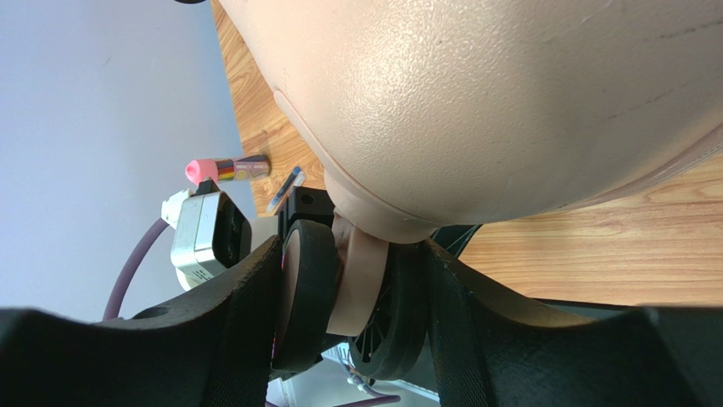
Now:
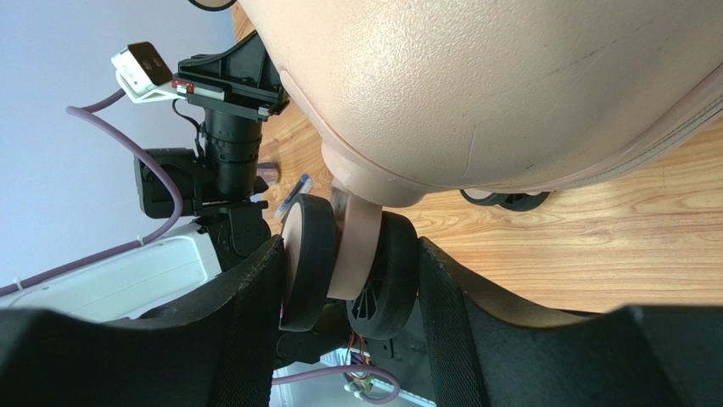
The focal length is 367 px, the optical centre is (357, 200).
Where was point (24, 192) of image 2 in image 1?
out of view
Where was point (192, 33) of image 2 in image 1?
[169, 20]
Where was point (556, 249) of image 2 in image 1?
[565, 241]
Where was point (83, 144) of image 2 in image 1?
[60, 143]
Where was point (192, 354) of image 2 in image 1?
on the gripper
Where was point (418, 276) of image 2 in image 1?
moved
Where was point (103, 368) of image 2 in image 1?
on the gripper
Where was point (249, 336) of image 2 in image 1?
on the gripper
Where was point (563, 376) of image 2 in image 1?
on the gripper
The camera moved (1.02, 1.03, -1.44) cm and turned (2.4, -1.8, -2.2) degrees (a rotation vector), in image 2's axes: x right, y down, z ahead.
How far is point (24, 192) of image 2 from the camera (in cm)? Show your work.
Match in image 1: out of view, so can't triangulate
Depth ~ 56.3 cm
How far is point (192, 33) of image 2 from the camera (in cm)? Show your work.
Match in image 1: (169, 20)
Lens distortion: small
Without the rotation = (169, 20) rotated by (-2.4, 1.8, 2.2) degrees = (193, 35)
Parallax in y = 35 - 33 = 2 px, too small to triangulate
Depth ~ 69.2 cm
